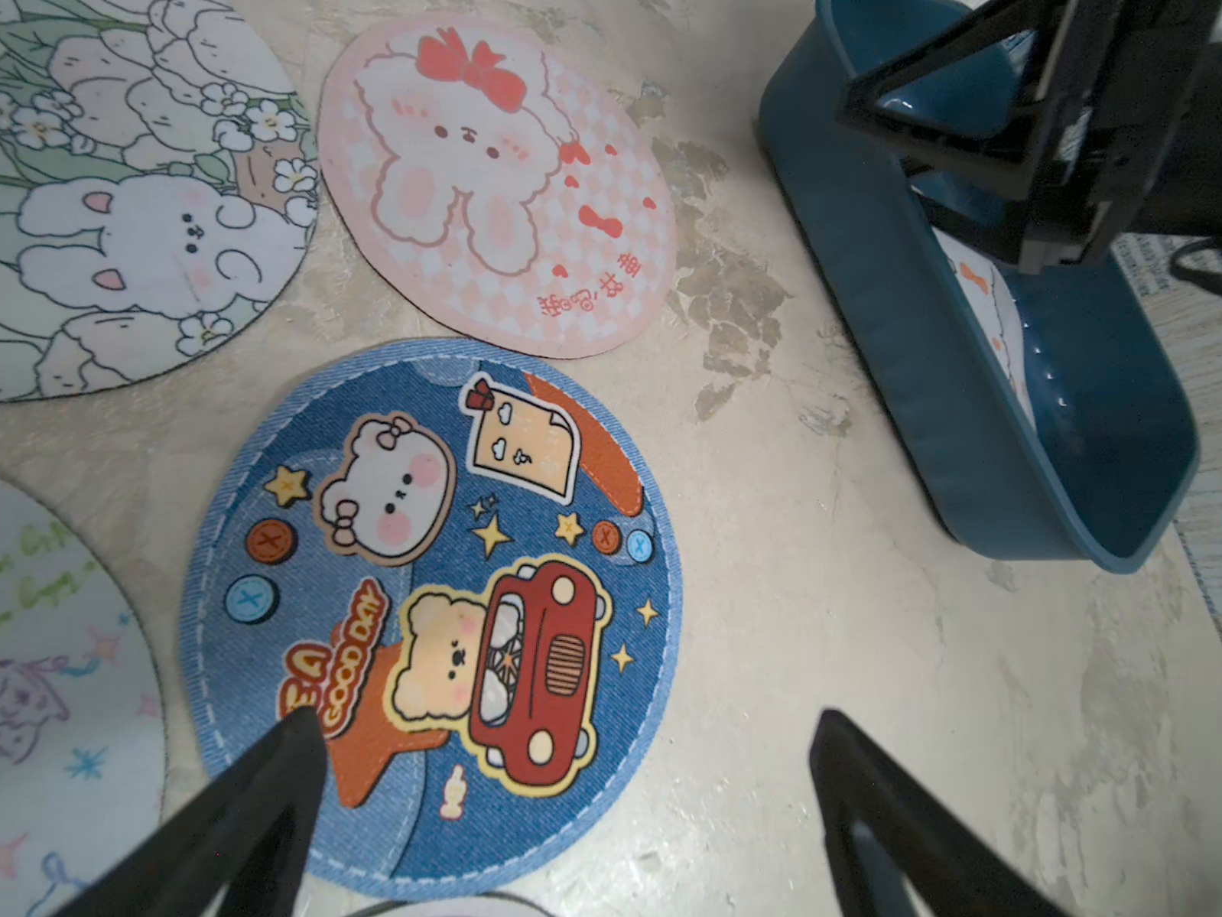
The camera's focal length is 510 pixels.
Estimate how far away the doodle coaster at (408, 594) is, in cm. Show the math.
Actual span ≈ 17.4 cm
Edges: (248, 441), (619, 792)
Apparent span = sqrt((619 - 248)^2 + (792 - 441)^2) = 511 px
Depth = focal length * actual span / apparent span = 510 * 17.4 / 511 = 17.4 cm
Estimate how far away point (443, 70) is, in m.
0.239
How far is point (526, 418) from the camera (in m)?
0.215
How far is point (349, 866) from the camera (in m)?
0.151
